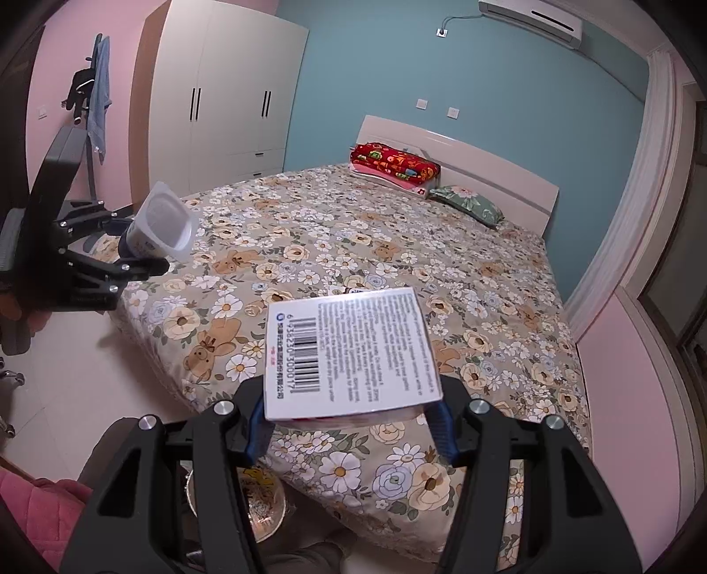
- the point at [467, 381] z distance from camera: 56 cm.
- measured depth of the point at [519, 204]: 179 cm.
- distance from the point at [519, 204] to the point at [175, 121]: 278 cm.
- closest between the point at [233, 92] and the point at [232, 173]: The point at [233, 92].
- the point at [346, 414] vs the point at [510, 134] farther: The point at [510, 134].
